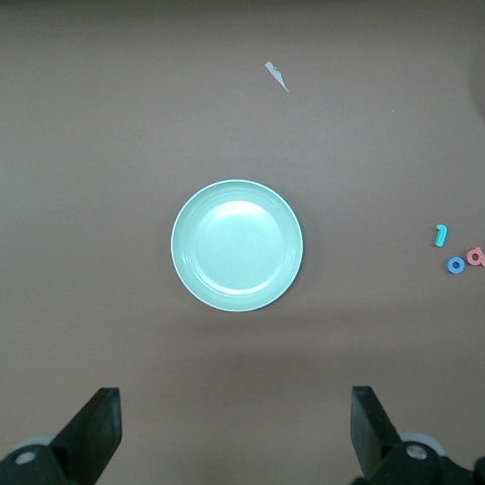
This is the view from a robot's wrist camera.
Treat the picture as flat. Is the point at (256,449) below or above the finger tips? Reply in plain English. In the picture, the point at (256,449) is below the finger tips.
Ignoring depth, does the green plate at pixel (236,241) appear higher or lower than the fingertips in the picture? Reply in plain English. In the picture, the green plate at pixel (236,241) appears higher than the fingertips.
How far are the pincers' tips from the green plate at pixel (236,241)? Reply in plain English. Straight-line range from the fingertips to the green plate: 44.6 centimetres.
